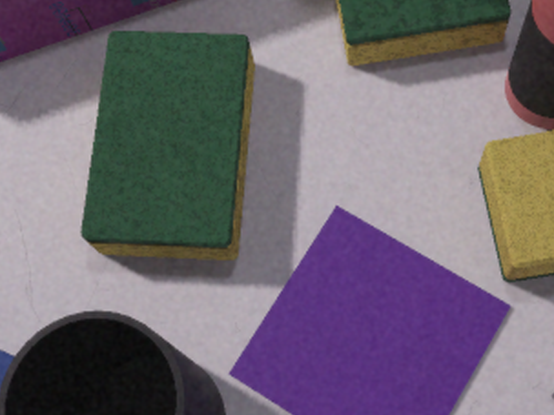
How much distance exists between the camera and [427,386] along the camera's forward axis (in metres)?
0.450

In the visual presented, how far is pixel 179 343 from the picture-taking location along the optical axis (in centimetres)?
47.0

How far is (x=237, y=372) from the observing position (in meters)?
0.461

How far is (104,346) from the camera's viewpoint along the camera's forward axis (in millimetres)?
421

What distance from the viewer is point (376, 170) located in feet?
1.600
